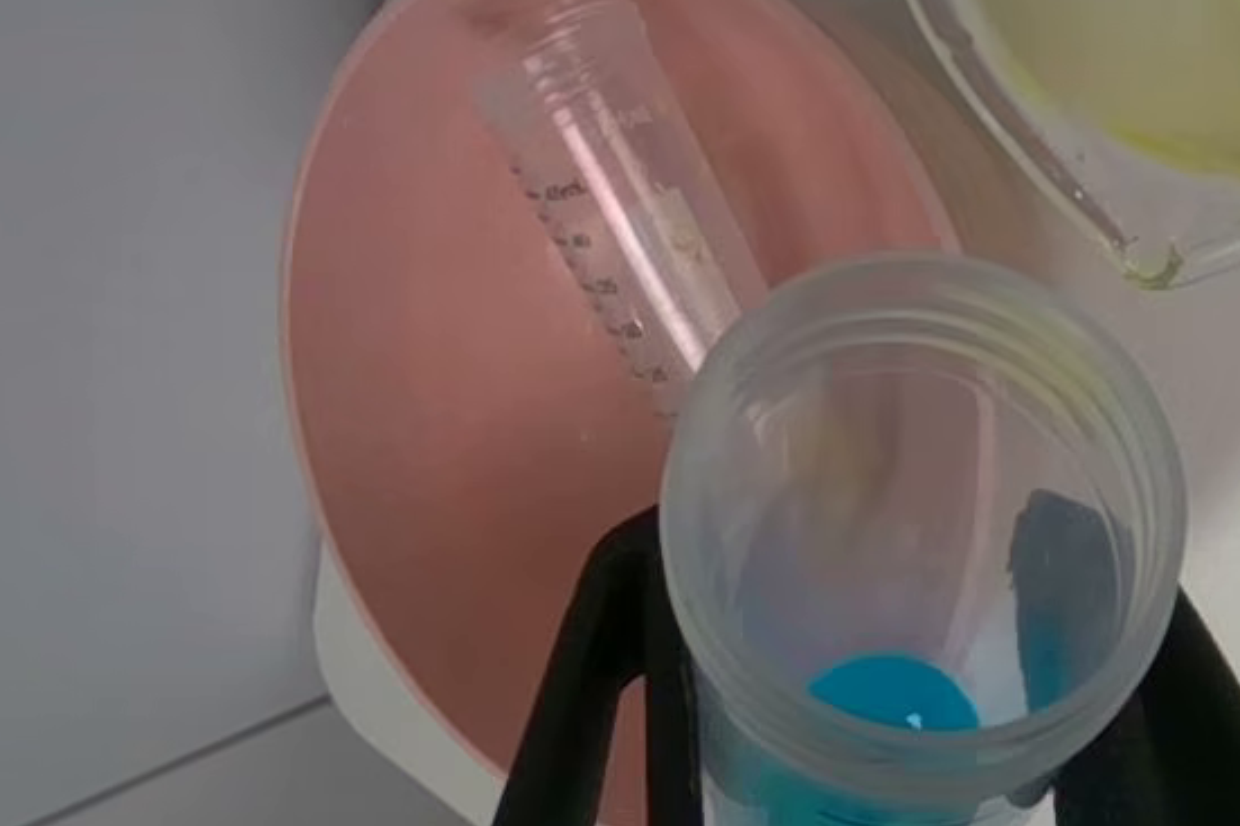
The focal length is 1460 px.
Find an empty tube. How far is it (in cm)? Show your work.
Position in the image: (617, 185)
Edges: (547, 230), (702, 153)
Size in pixels = sqrt((702 - 547)**2 + (230 - 153)**2) = 173 px
Actual size ~ 2.9 cm
Distance from the camera = focal length * actual size / size in pixels = 1460 * 2.9 / 173 = 24.5 cm
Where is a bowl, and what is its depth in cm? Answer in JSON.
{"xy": [403, 390], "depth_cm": 28.5}
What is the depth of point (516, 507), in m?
0.298
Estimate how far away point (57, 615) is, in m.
0.346
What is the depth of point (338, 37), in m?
0.327
